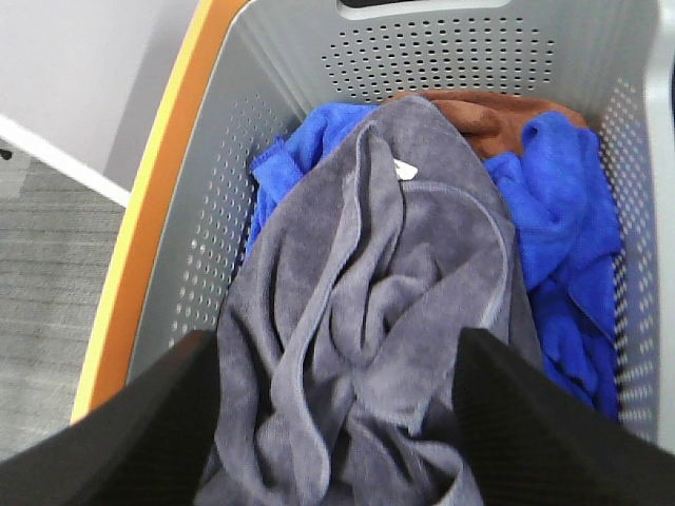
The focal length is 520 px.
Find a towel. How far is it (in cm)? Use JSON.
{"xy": [422, 232], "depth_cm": 32.0}
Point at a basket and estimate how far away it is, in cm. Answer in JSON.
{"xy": [443, 53], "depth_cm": 38.4}
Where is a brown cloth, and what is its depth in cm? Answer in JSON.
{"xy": [496, 111], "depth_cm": 40.4}
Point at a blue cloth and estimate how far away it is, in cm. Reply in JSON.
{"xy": [570, 211], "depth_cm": 31.7}
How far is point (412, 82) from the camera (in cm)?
41.8
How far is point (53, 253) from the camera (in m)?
1.59
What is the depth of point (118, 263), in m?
0.28
